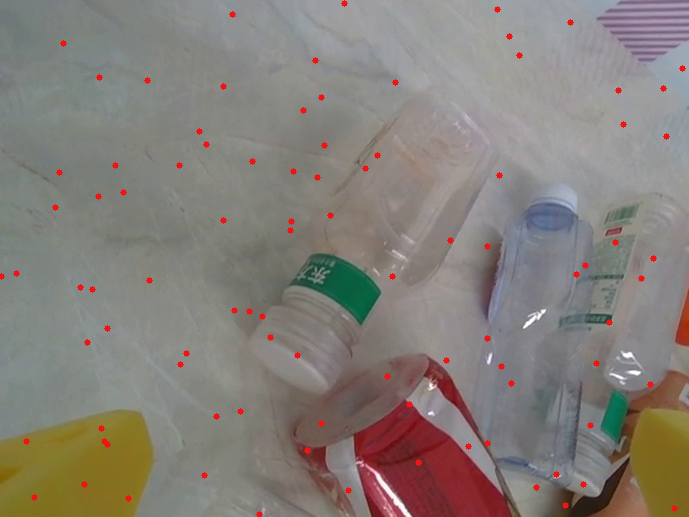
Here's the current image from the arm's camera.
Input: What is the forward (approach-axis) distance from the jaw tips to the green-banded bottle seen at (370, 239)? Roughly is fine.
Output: 5 inches.
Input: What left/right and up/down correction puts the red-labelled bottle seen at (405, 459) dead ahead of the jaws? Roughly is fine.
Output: Right: 0 inches, then down: 3 inches.
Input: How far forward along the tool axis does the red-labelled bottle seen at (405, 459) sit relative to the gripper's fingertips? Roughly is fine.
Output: 2 inches.
